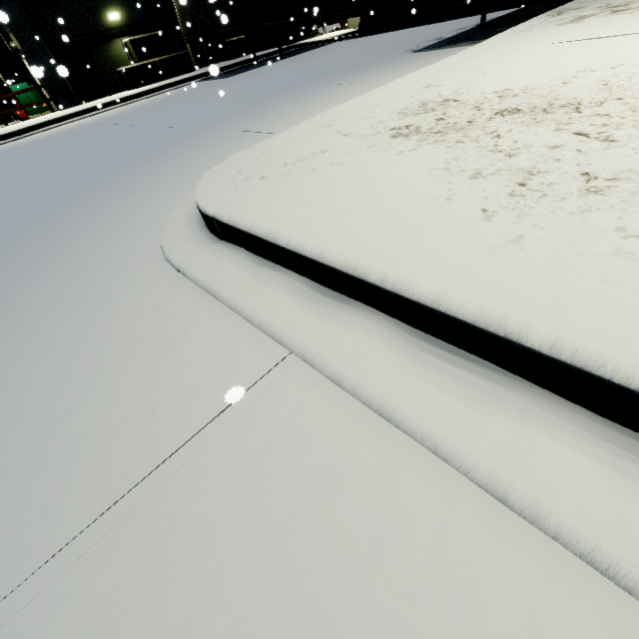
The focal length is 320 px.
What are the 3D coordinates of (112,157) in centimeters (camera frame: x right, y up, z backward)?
(-390, 305, -602)

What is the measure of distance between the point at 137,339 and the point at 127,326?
7.3 inches

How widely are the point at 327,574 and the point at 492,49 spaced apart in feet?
22.4

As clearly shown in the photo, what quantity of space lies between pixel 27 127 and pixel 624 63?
18.1 meters

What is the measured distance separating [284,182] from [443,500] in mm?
2303

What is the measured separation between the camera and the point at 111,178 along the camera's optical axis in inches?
189

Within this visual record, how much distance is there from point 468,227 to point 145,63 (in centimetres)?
2259

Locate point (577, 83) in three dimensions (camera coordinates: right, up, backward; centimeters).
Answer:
(229, 210, -284)

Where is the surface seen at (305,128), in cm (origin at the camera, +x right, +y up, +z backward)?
(-16, 208, -347)

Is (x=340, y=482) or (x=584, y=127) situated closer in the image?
(x=340, y=482)

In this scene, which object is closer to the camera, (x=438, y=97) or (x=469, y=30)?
(x=438, y=97)

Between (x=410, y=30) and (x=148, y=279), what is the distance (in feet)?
55.4

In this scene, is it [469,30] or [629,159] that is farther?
[469,30]

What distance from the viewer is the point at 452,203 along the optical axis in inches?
69.2

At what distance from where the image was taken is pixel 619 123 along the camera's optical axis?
208 centimetres

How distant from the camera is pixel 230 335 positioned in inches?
67.8

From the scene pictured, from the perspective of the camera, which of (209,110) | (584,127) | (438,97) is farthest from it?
(209,110)

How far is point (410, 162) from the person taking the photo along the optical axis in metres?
2.28

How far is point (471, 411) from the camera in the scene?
1087 mm

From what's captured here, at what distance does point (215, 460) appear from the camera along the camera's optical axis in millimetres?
1222

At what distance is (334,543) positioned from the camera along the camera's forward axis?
3.13 ft

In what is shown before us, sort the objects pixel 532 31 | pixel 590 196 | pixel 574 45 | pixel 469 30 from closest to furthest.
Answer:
pixel 590 196
pixel 574 45
pixel 532 31
pixel 469 30

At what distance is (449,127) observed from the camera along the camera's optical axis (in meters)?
2.66
